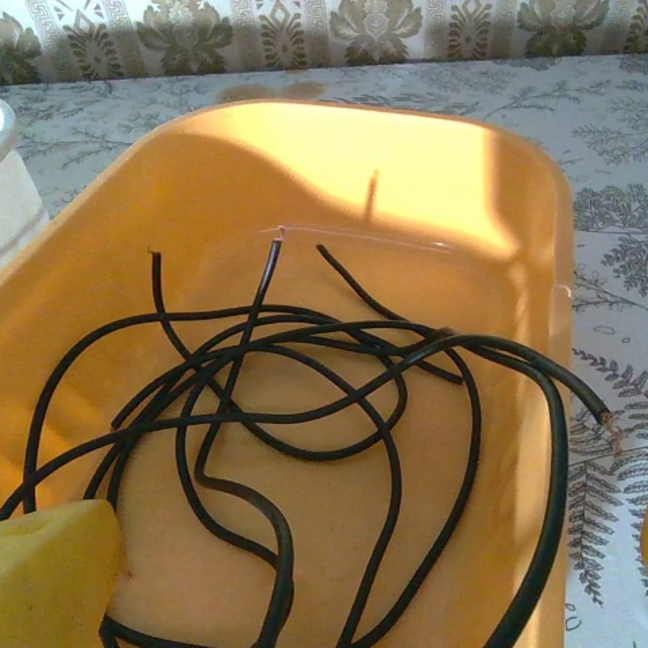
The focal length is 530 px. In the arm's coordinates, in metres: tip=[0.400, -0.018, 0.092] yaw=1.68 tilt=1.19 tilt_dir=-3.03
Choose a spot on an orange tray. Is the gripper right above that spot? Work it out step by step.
Orange tray: at (385, 122)
Going straight down, the gripper lands at: (387, 627)
Offset right in the image ≈ 0.006 m
Offset up in the image ≈ 0.172 m
Image right, in the arm's axes = (cos(yaw), sin(yaw)) = (cos(1.68), sin(1.68)) = (-0.109, 0.994)
Image up, in the arm's axes = (-sin(yaw), cos(yaw)) = (-0.994, -0.109)
Move = offset right × image right + offset up × image up = 0.006 × (-0.109, 0.994) + 0.172 × (-0.994, -0.109) = (-0.172, -0.013) m
Target = tip + move = (0.400, -0.018) + (-0.172, -0.013) = (0.228, -0.031) m
Distance to move = √((-0.172)² + (-0.013)²) = 0.172 m
Lined up (within 0.02 m)? 0.172 ≥ 0.02, so no
